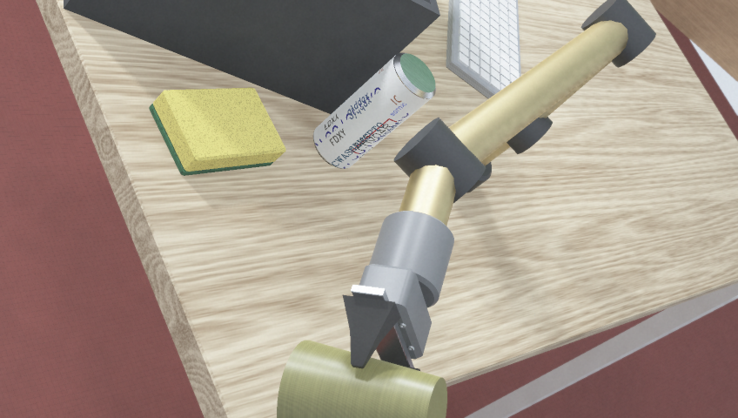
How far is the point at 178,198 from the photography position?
81.6cm

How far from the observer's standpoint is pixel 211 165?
2.764ft

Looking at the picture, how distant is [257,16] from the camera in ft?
2.912

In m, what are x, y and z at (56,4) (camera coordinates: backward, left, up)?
(-0.846, 0.274, 0.179)

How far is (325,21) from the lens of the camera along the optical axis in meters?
0.907

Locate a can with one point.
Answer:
(374, 111)

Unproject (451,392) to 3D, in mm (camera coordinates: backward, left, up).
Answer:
(-2398, -204, -454)

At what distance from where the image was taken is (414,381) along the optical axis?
2.186 ft

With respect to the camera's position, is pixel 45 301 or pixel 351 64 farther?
pixel 45 301

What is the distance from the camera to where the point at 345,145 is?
3.127ft

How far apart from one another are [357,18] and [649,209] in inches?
27.40

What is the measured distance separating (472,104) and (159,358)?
93.7 centimetres

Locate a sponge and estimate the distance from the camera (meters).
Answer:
(216, 130), 0.850 meters

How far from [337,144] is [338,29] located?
113 millimetres

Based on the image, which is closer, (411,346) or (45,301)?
(411,346)

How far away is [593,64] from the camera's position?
94.9 centimetres

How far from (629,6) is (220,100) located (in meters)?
0.439

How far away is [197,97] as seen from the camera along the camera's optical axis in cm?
85.5

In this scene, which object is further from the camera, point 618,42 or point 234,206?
point 618,42
